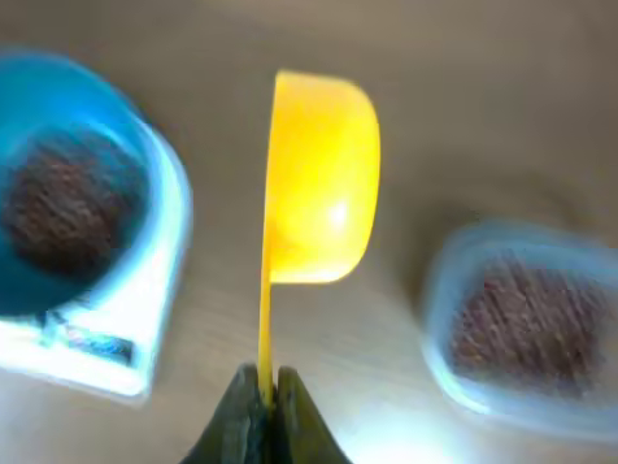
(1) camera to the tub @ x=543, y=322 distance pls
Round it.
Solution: 33 centimeters.
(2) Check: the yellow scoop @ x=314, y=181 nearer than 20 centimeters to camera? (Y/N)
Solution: Y.
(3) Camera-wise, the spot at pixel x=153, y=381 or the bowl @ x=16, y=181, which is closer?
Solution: The bowl @ x=16, y=181.
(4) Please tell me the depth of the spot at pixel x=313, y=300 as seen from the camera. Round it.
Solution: 36 centimeters.
